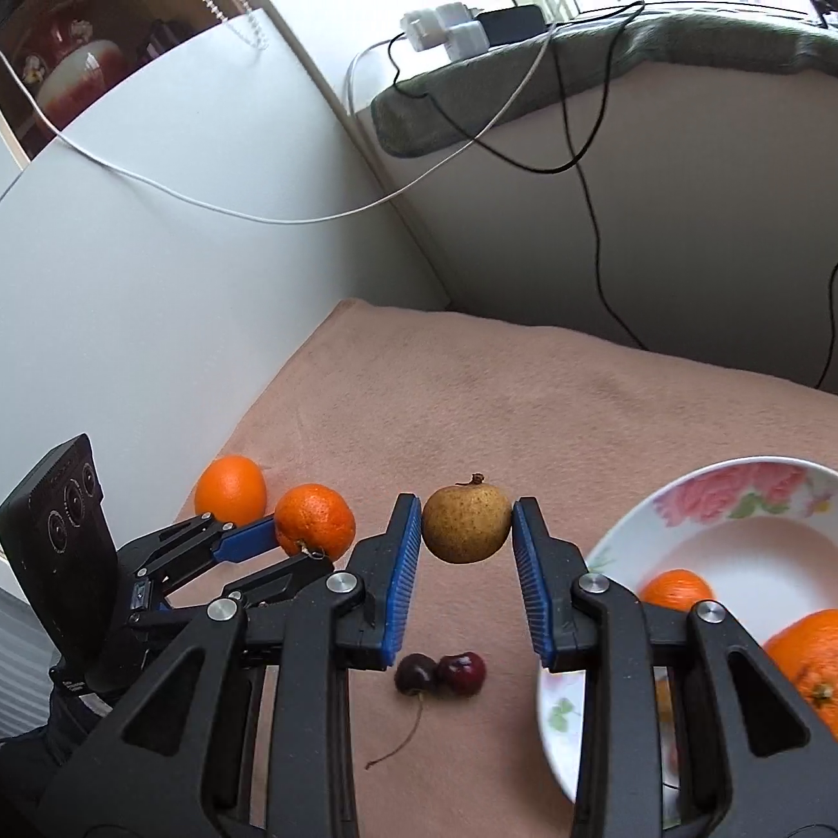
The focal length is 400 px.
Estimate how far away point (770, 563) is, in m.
0.131
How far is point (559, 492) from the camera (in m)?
0.212
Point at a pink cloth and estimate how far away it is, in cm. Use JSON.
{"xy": [389, 403], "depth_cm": 31.3}
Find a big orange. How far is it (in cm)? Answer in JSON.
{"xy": [231, 487], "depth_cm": 27.8}
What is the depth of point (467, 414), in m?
0.271
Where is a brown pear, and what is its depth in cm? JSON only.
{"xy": [467, 519], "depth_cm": 11.4}
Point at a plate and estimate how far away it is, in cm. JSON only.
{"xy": [786, 539], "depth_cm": 12.8}
